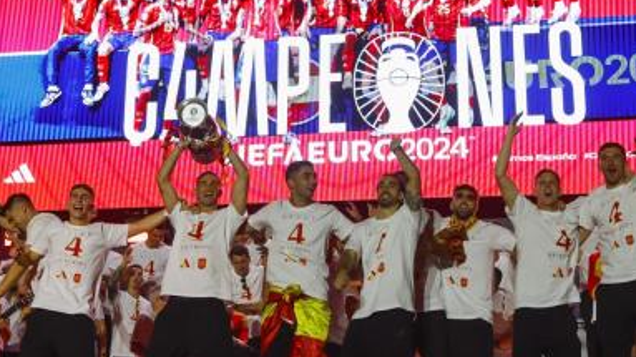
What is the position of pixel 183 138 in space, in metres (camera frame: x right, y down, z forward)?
(-0.91, -0.27, 8.01)

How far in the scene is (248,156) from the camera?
476 inches

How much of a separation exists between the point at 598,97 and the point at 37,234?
5.92 m

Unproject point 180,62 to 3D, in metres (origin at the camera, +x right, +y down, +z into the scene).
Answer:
(-1.45, -1.22, 12.39)

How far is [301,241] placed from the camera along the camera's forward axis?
7.94 meters

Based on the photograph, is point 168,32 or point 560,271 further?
point 168,32

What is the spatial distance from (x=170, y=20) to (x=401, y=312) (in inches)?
232

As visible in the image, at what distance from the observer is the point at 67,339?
747 cm

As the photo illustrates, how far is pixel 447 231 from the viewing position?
7919 mm

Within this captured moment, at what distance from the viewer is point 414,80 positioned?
1183cm

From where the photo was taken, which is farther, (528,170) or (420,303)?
(528,170)

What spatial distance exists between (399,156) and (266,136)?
450cm

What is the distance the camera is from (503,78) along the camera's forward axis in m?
11.7

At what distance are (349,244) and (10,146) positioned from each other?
5849 mm

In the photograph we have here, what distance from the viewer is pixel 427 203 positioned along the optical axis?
39.0 ft

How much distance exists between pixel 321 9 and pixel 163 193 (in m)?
4.78

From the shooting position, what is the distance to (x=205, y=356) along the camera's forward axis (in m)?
7.32

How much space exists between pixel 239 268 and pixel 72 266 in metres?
1.75

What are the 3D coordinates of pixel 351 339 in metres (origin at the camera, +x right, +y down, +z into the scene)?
(0.22, 1.05, 7.79)

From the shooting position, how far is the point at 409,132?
11808 mm

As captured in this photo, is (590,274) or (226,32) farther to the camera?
(226,32)
